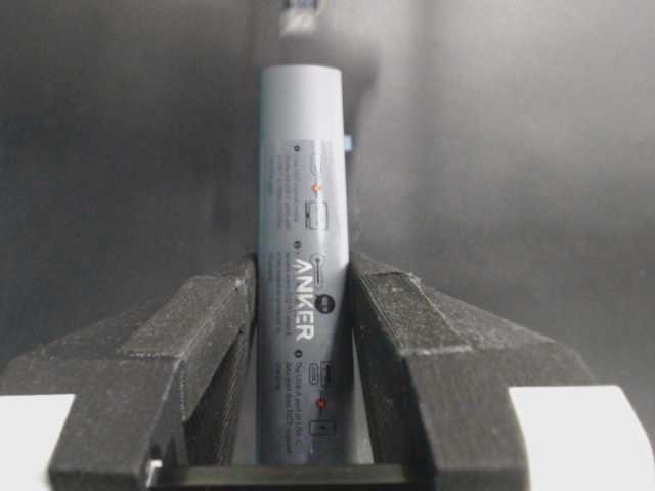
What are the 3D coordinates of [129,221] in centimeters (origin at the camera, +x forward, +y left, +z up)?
(20.1, 5.7, 0.6)

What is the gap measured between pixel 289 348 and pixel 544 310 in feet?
0.383

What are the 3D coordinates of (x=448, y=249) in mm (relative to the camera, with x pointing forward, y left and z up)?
(213, -44, -2)

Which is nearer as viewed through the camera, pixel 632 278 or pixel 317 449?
pixel 317 449

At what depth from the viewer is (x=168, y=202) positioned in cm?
20.2

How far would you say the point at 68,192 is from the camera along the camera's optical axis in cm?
19.9

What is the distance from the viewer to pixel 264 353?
0.449ft

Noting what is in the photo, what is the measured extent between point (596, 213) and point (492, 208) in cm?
3.6

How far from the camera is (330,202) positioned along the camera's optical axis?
5.58 inches

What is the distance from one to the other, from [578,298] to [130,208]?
0.149 metres

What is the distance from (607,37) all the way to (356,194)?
9.9cm

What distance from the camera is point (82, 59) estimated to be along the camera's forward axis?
0.199 meters

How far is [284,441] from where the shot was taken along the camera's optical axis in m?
0.132

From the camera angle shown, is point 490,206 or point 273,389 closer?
point 273,389

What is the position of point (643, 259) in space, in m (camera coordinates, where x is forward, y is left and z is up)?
(0.219, -0.111, -0.006)

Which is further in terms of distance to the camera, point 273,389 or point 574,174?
point 574,174

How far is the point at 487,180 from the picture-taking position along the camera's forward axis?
21.4 cm

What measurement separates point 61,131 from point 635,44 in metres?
0.187

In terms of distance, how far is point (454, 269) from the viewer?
21.3 cm

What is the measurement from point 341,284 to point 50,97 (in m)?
0.117

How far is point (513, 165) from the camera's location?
0.215m
